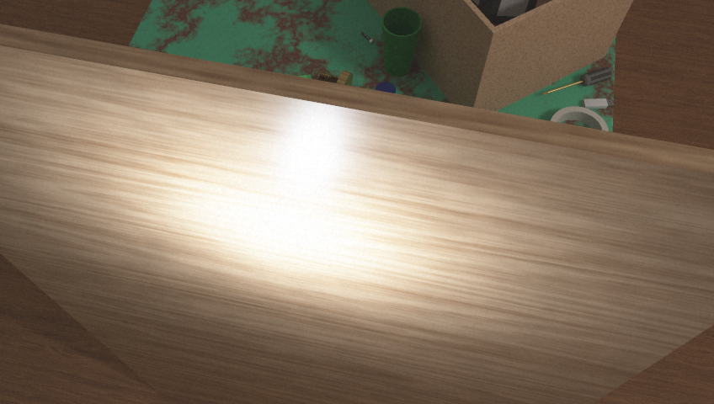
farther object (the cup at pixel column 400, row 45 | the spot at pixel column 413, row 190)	cup at pixel column 400, row 45
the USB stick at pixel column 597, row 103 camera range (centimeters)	112.0
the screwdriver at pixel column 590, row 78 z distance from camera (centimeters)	113.3
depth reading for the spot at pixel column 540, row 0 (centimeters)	124.5
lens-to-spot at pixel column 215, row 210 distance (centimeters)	66.3
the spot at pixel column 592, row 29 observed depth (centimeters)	107.0
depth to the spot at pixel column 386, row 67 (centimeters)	115.0
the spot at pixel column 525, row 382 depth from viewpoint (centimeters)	94.7
